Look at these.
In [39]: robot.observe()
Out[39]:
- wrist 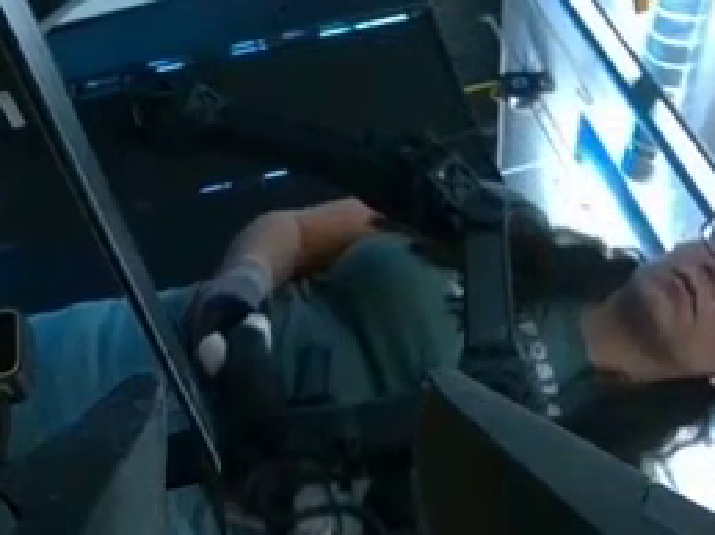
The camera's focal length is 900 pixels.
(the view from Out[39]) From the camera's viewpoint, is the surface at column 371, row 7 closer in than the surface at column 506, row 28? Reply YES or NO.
YES.
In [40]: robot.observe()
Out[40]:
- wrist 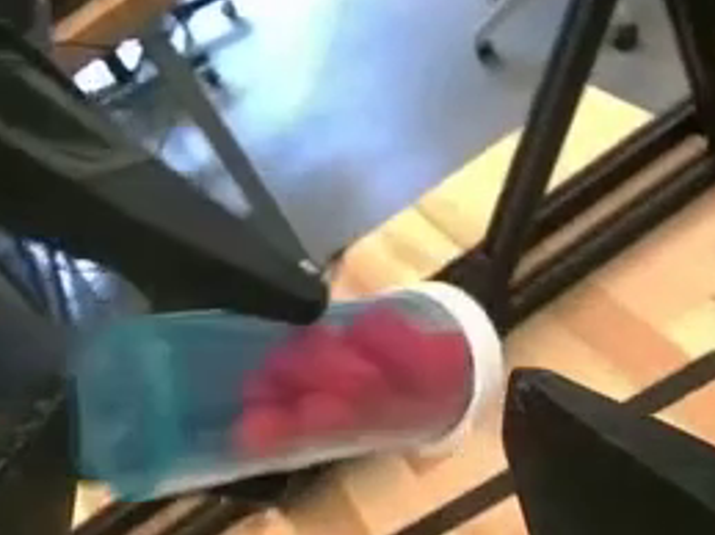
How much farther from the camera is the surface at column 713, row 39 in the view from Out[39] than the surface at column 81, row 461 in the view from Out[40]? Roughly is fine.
3.6 metres.
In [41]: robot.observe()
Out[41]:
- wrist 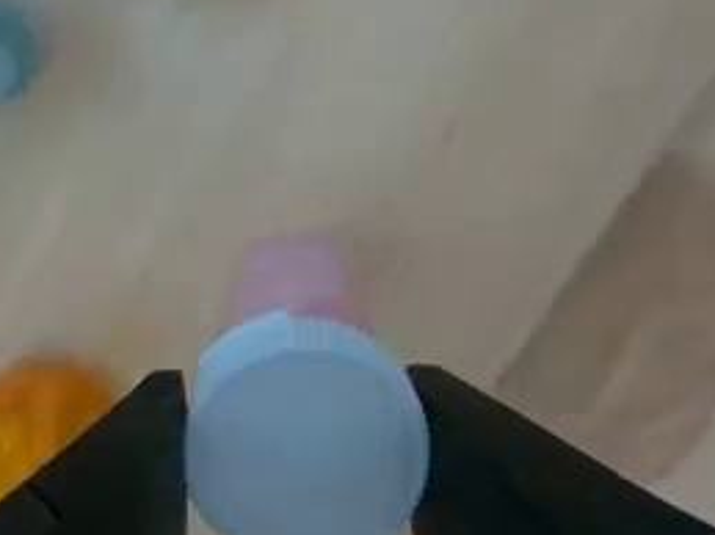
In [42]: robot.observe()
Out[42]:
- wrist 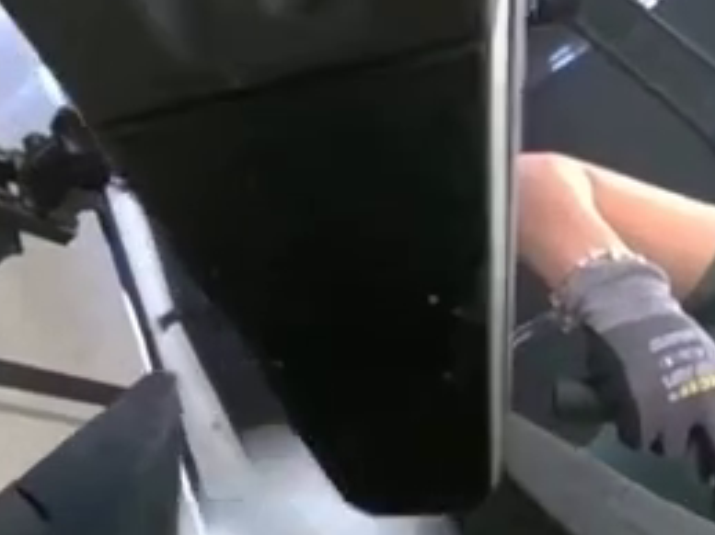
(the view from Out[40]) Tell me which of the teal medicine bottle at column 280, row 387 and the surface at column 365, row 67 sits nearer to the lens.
The teal medicine bottle at column 280, row 387.
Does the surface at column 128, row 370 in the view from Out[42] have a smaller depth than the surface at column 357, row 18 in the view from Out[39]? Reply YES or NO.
YES.
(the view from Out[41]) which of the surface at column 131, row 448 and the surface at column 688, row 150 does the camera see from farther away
The surface at column 688, row 150.
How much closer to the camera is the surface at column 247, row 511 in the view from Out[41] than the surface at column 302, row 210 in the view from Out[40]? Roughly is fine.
2.2 metres.
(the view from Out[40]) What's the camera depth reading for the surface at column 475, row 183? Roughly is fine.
0.8 metres.
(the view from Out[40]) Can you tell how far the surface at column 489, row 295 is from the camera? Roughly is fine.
0.6 metres.
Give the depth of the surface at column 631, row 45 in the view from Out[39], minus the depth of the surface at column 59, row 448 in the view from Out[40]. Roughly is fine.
3.5 metres.
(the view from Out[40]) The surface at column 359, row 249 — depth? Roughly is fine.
0.8 metres.
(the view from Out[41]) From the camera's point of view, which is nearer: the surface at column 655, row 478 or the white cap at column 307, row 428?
The white cap at column 307, row 428.
